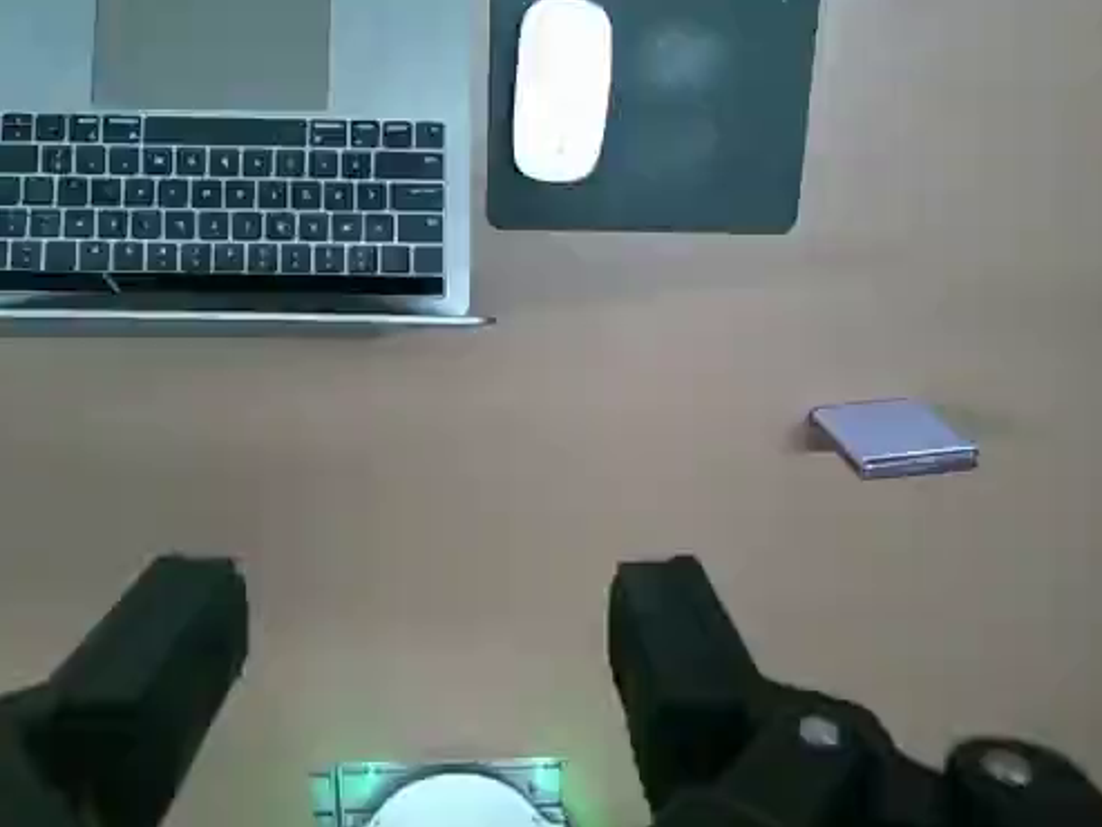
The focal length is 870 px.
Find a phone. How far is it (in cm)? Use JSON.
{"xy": [893, 434], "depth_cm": 56.2}
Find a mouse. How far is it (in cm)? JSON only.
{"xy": [564, 92], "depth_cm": 53.0}
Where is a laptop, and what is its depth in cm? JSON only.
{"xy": [211, 139], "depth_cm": 49.8}
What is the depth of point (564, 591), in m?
0.649
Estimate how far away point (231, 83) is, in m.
0.501
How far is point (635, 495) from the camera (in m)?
0.630
